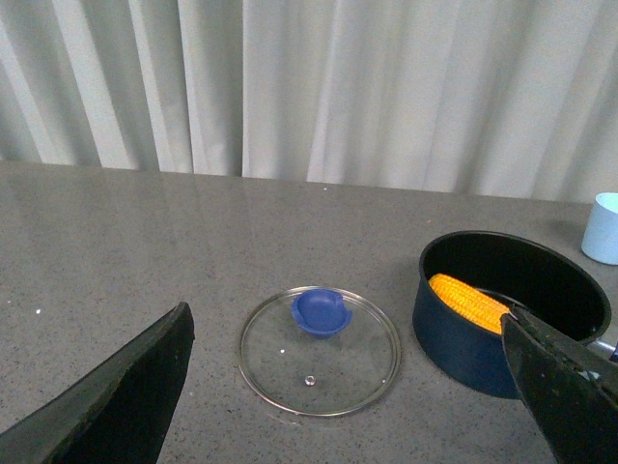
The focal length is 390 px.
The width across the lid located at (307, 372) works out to 11.8 cm.
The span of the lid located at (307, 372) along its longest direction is 16.5 cm.
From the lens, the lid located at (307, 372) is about 37.4 cm away.
